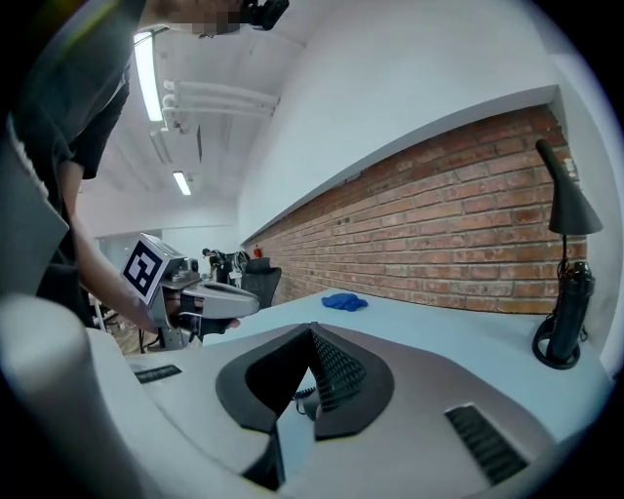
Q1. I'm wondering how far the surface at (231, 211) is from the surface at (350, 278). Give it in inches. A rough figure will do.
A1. 159 inches

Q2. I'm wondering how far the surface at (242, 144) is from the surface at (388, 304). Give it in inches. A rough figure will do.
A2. 118 inches

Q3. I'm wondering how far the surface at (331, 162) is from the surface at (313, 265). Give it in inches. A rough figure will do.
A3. 31 inches

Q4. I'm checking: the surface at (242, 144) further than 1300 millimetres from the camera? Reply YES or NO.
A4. YES

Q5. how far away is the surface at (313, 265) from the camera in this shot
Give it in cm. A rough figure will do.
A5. 121 centimetres

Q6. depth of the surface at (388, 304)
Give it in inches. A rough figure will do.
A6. 24 inches

